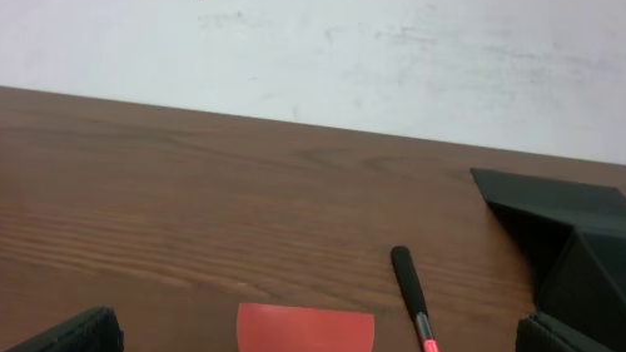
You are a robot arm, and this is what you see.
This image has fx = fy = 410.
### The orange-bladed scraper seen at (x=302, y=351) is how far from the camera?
around 26.3 cm

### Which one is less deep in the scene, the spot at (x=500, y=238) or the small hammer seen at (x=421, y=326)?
the small hammer seen at (x=421, y=326)

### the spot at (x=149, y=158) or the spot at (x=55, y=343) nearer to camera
the spot at (x=55, y=343)

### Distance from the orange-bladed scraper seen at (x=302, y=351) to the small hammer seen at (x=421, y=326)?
around 9.4 cm

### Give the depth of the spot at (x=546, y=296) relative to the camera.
around 31.9 cm

